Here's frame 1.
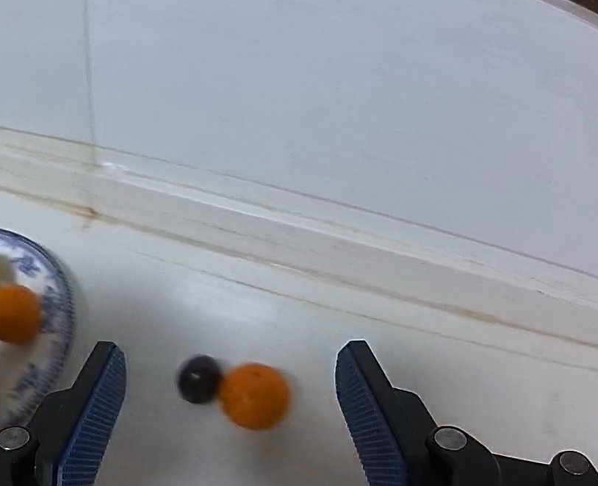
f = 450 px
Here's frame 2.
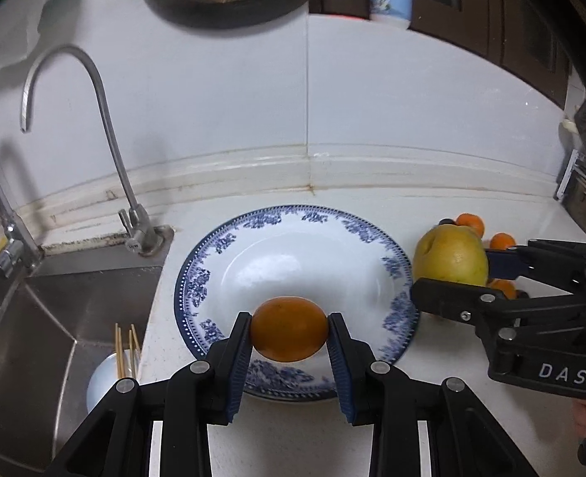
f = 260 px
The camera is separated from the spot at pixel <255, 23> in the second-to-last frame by 26.5 cm.
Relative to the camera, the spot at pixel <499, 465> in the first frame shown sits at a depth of 7.6 cm.
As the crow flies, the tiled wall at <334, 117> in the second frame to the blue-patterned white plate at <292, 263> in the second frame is 20.9 cm.
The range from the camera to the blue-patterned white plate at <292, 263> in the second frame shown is 24.6 cm.
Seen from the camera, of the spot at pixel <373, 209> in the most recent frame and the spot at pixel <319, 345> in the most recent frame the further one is the spot at pixel <373, 209> in the most recent frame.
